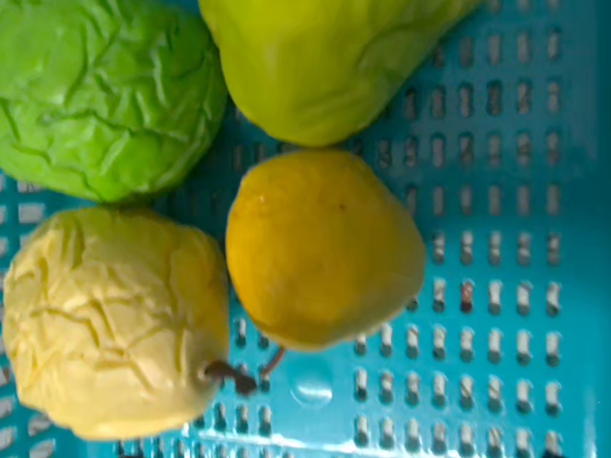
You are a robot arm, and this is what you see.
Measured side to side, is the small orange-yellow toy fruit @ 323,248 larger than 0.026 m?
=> yes
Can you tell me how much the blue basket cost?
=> No, I can't tell the basket's price from what I see.
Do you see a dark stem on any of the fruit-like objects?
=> Yes, I can see a dark stem on the pale yellow one.
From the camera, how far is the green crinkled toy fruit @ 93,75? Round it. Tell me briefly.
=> The green crinkled toy fruit @ 93,75 is at a depth of 0.12 m.
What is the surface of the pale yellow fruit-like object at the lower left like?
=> Its surface is wrinkled, with many raised creases running across it.
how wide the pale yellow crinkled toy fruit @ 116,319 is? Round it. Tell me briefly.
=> The pale yellow crinkled toy fruit @ 116,319 is roughly 0.06 m across.
